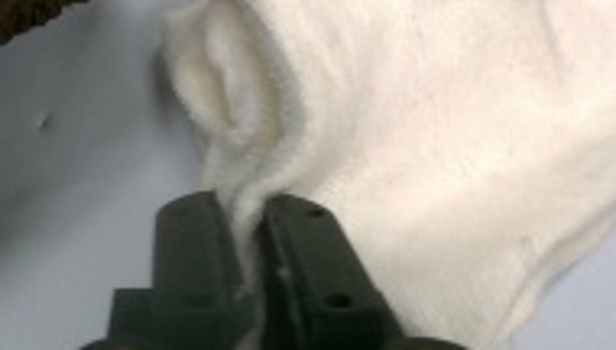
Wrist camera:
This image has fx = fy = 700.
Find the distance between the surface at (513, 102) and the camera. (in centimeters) 12.9 cm
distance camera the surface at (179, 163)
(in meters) 0.129 m
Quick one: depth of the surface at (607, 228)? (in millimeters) 147 mm
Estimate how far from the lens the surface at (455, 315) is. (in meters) 0.107 m
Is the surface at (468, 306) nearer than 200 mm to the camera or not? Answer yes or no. Yes
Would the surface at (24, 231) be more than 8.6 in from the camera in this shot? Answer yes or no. No
